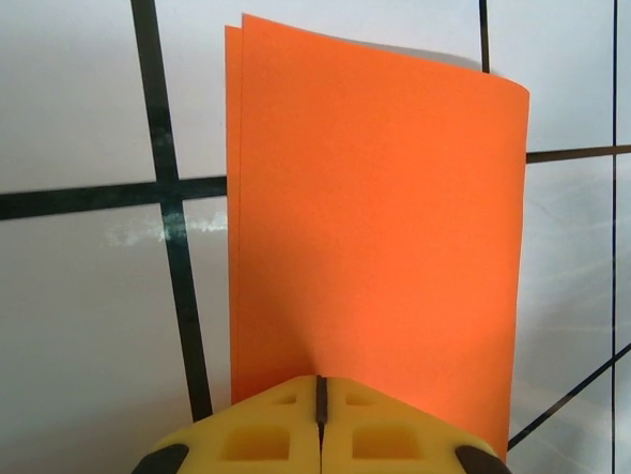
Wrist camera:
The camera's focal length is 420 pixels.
The camera's distance to the point at (x=335, y=243) comes out to 9.6 cm.
The camera sees the point at (x=490, y=167) at a depth of 12.9 cm.
The z-distance from the camera to the point at (x=356, y=31) is 9.8 cm.
From the look of it, the point at (x=28, y=370) is 6.4 cm from the camera.
The nearer to the camera, of the point at (x=587, y=351) and the point at (x=508, y=127), is the point at (x=508, y=127).
